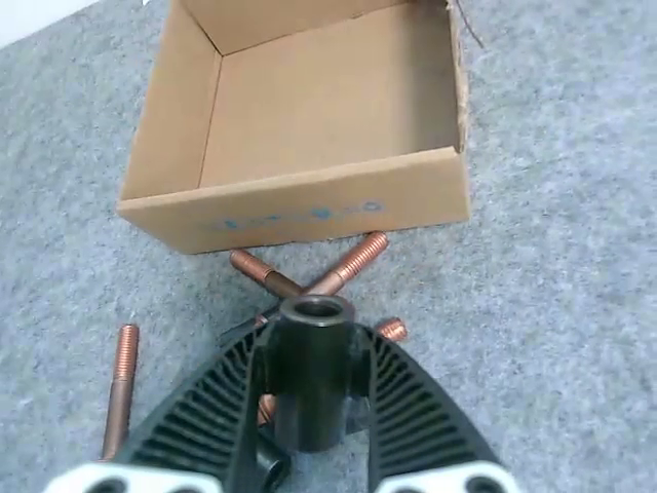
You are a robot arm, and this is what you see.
Q1. So which is further, the black sleeve at 310,394 or the cardboard box at 309,211?
A1. the cardboard box

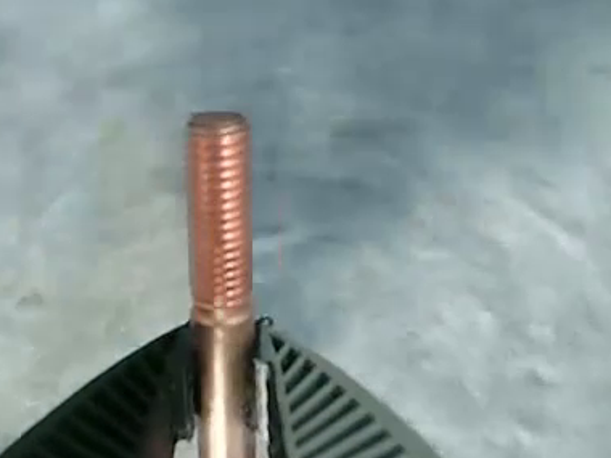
Q2. So which is further, the copper bolt at 219,204 or the spot at 32,288?
A2. the spot at 32,288

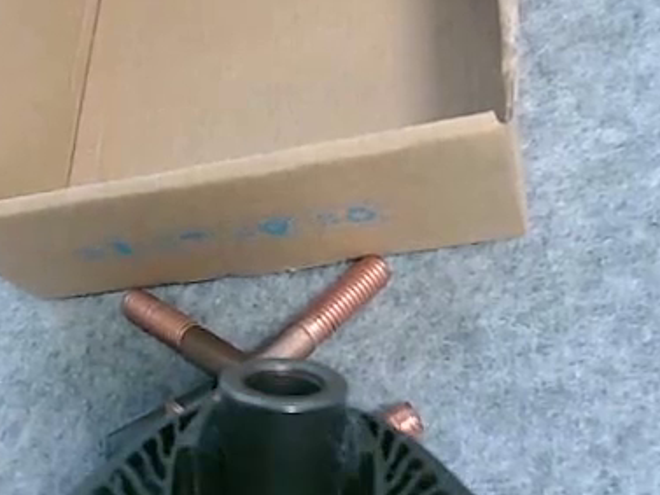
Q3. So which is further, the spot at 531,292 or the spot at 291,100?
A3. the spot at 291,100

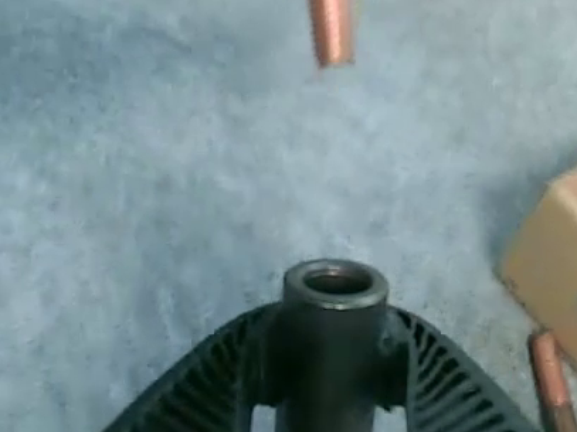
Q4. So which is further, the dark sleeve at 329,347 or the spot at 499,357?
A4. the spot at 499,357

